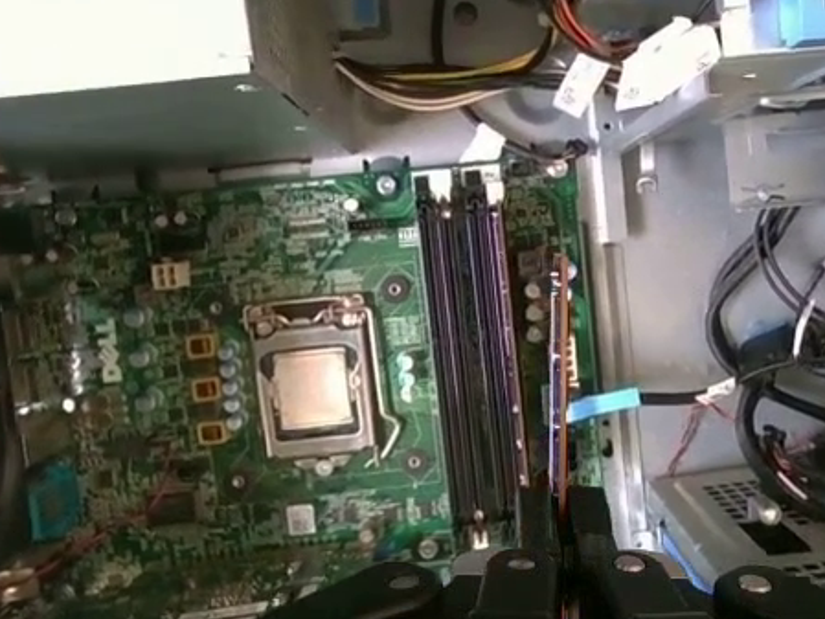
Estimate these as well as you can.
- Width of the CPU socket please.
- 2.0 inches
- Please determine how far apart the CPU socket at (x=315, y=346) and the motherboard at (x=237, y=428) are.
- 1.8 inches
